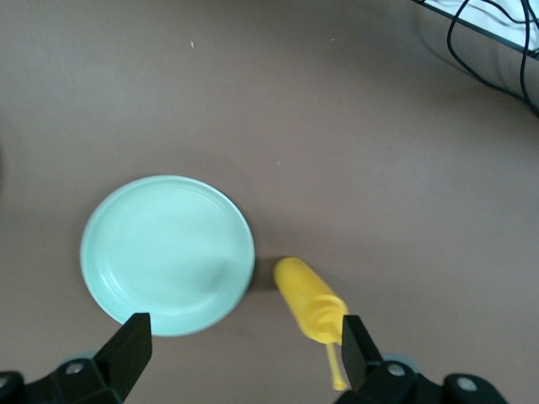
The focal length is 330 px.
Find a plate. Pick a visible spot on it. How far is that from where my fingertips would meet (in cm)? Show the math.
Where the fingertips would meet: at (250, 322), depth ≈ 16.4 cm
Plate: at (167, 246), depth ≈ 40.8 cm
Forward = object depth - fingertip depth = 40.8 - 16.4 = 24.4 cm
Right of the fingertips ≈ -12.0 cm
Down from the fingertips ≈ -0.6 cm
Distance = √(forward² + right² + down²) = √(24.4² + (-12.0)² + (-0.6)²) = 27.2 cm
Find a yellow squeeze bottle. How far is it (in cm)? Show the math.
Position in the image: (317, 309)
Opposite edges: (301, 331), (345, 306)
Size in the image = √((345 - 301)² + (331 - 306)²) = 51 px
Physical size ≈ 4.9 cm
Depth = focal length × physical size / size in the image = 330 × 4.9 / 51 = 31.7 cm
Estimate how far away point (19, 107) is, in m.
0.362
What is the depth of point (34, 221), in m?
0.381
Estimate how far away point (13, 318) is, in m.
0.392
